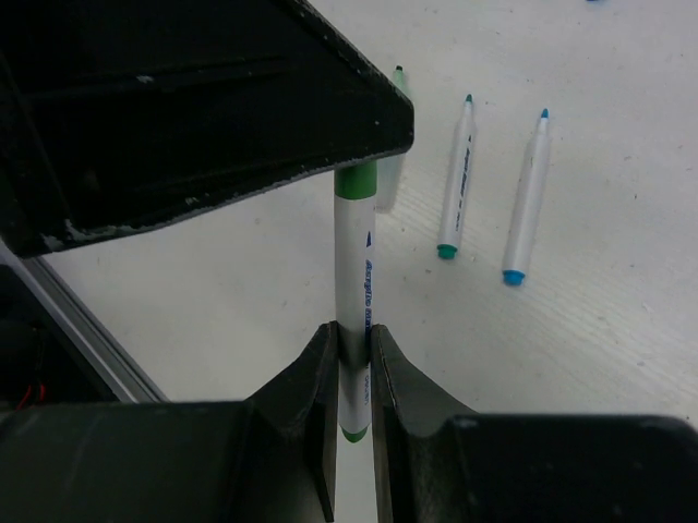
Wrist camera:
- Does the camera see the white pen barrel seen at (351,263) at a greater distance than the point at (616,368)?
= no
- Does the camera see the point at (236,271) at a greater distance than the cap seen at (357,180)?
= yes
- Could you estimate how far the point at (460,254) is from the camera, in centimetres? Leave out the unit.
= 27.0
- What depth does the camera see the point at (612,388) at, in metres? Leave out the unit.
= 0.230
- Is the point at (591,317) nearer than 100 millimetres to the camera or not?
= no
